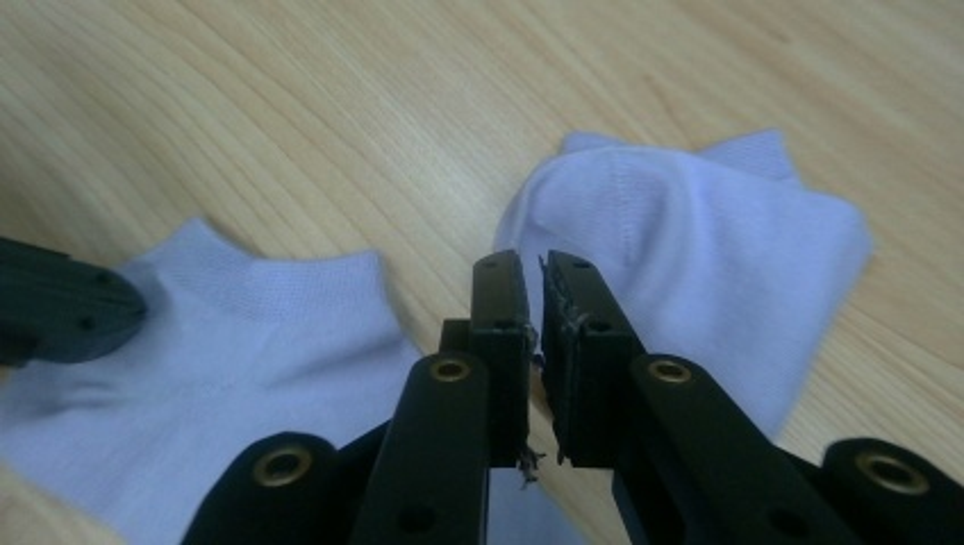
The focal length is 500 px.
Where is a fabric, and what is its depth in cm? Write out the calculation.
Position in the image: (728, 250)
Opposite edges: (562, 151), (830, 319)
Apparent size = √((830 - 562)² + (319 - 151)²) = 316 px
Actual size ≈ 8.2 cm
Distance from the camera = focal length · actual size / apparent size = 500 · 8.2 / 316 = 13.0 cm
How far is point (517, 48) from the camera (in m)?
0.182
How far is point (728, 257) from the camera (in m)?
0.131
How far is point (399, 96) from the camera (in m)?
0.171
